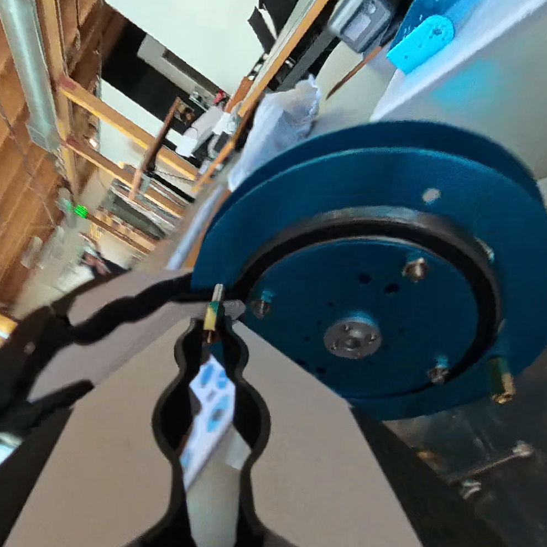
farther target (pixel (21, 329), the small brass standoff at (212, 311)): Pixel (21, 329)
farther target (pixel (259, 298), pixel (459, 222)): Pixel (259, 298)
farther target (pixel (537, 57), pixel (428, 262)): Pixel (537, 57)
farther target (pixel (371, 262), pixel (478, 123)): Pixel (478, 123)
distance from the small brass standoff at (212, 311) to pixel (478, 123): 24.3 cm
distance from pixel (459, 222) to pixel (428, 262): 1.3 cm
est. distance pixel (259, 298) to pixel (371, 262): 3.8 cm
